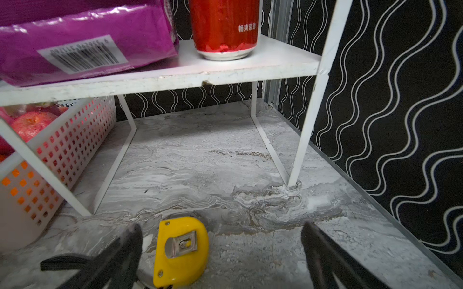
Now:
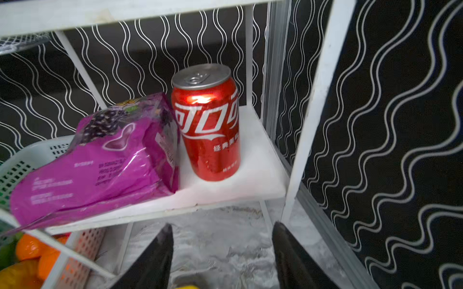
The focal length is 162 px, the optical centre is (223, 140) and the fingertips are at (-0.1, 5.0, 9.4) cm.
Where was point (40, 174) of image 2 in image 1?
out of view
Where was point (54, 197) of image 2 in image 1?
out of view
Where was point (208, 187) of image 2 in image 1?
[216, 64]
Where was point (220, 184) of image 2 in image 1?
[232, 62]
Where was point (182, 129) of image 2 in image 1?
out of view
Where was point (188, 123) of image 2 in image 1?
out of view
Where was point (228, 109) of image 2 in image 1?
out of view
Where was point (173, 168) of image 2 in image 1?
[174, 38]
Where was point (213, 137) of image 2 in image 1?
out of view
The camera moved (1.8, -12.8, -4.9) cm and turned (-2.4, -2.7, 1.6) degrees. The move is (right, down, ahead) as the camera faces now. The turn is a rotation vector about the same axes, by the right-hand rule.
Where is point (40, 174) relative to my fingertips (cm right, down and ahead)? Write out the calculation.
Same point in image 1: out of view, so can't triangulate
Depth ≈ 14.9 cm
Right of the camera = (x - centre x) * depth / focal length = (40 - 223) * 14.9 / 162 = -16.8 cm
Down from the camera = (y - centre y) * depth / focal length = (174 - 140) * 14.9 / 162 = 3.1 cm
From the fingertips = (right, down, depth) - fingertips = (-16.8, 3.1, 14.9) - (-0.1, 5.0, 9.4) = (-16.7, -1.9, 5.5) cm
If I closed now, would that point be between the fingertips? no
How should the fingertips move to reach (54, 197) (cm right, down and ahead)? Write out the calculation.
Same point in image 1: out of view, so can't triangulate
Depth ≈ 14.4 cm
Right of the camera ≈ -15.1 cm
Down from the camera ≈ 4.8 cm
From the fingertips = (right, down, depth) - fingertips = (-15.1, 4.8, 14.4) - (-0.1, 5.0, 9.4) = (-15.0, -0.2, 5.0) cm
If I closed now, would that point be between the fingertips? no
